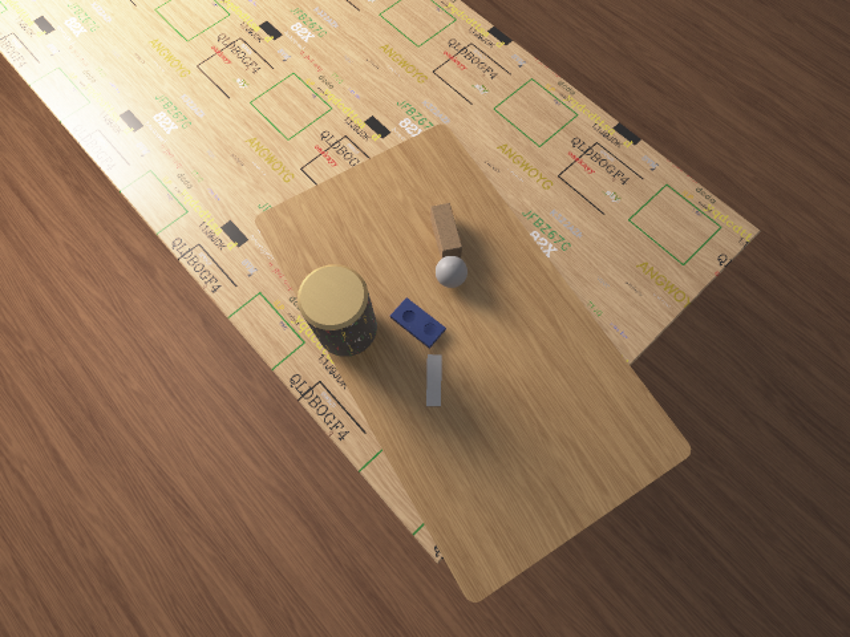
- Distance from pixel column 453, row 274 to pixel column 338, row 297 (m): 0.16
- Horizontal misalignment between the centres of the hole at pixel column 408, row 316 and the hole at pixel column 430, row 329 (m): 0.03
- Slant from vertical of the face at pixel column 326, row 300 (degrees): 90
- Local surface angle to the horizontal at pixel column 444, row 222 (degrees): 1
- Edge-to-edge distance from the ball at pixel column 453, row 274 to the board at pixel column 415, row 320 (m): 0.04
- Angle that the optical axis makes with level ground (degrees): 70
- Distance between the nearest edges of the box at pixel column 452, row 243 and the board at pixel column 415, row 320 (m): 0.07
